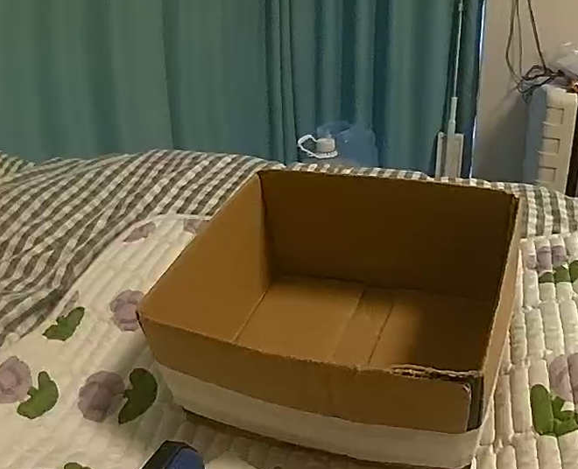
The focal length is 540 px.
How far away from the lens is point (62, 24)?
121.8 centimetres

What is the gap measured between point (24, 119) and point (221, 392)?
3.651 ft

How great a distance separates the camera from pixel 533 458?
0.953 ft

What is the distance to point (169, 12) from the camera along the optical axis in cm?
158.9

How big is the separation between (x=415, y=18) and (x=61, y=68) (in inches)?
56.37

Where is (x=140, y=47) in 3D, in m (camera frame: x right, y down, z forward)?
(-0.455, -0.540, 1.482)

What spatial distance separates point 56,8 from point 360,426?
4.242ft

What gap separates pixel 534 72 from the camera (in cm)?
190.5

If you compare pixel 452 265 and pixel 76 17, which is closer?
pixel 452 265

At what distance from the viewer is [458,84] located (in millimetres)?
2110

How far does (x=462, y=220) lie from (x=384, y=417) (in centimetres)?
18.1

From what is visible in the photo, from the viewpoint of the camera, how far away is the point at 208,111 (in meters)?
1.92

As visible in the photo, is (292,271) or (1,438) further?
(292,271)

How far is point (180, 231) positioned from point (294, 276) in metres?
0.15

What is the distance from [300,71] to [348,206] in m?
1.99

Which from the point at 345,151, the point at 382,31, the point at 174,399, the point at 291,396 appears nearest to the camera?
the point at 291,396

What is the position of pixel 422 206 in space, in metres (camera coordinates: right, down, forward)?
(0.102, -0.022, 0.406)

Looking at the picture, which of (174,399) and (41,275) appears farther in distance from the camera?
(41,275)

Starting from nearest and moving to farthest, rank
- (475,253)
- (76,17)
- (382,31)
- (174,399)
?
(174,399)
(475,253)
(76,17)
(382,31)

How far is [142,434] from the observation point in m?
0.37

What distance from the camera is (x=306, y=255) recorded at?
0.48 metres

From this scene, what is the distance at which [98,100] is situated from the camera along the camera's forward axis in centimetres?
140.2

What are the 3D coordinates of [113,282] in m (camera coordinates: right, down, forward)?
(-0.169, 0.041, 0.496)
